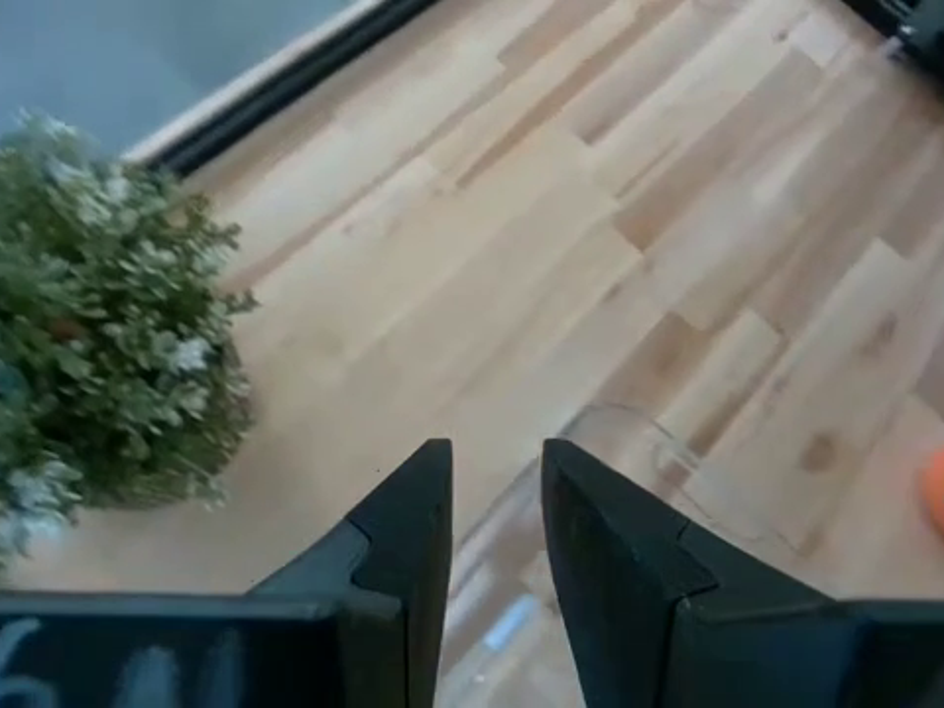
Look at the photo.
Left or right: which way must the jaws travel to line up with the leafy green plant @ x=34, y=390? It's left for the leafy green plant @ x=34, y=390.
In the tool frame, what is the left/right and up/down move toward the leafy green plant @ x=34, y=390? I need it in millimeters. Go 153 millimeters to the left and 29 millimeters down.
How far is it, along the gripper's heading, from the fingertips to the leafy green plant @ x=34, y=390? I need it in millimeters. Estimated 104 millimeters.
